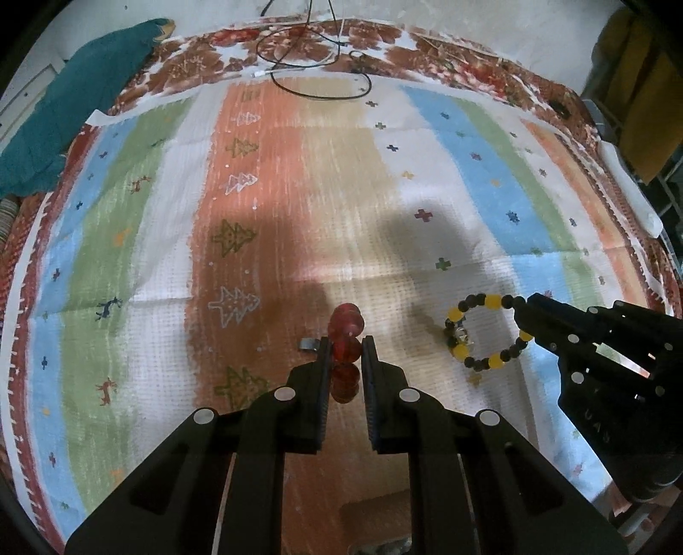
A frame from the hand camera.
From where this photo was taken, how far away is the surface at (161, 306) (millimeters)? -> 184 millimetres
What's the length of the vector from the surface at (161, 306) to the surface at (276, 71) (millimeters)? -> 460 millimetres
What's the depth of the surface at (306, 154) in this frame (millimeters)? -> 279 millimetres
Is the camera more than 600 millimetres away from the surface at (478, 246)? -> no
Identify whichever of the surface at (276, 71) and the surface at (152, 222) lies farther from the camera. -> the surface at (276, 71)
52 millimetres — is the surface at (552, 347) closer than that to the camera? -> no
